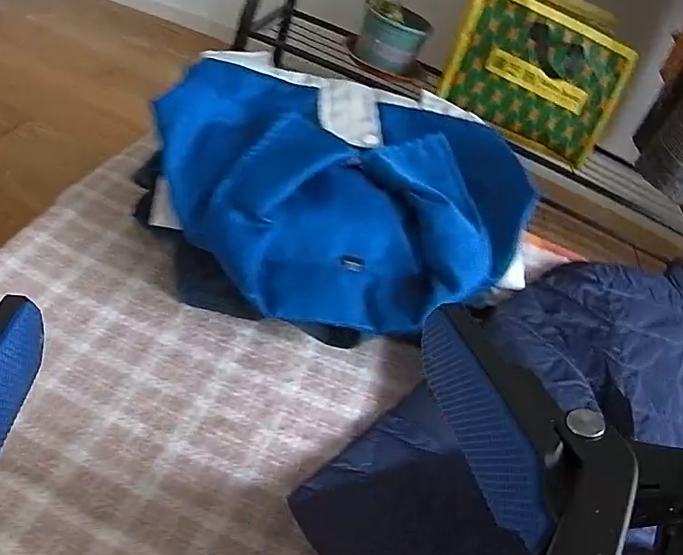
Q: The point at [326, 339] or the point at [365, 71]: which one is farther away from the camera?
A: point at [365, 71]
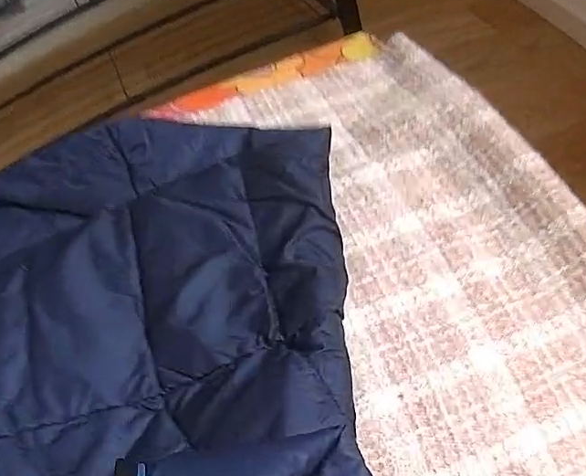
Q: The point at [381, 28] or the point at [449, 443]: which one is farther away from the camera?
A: point at [381, 28]
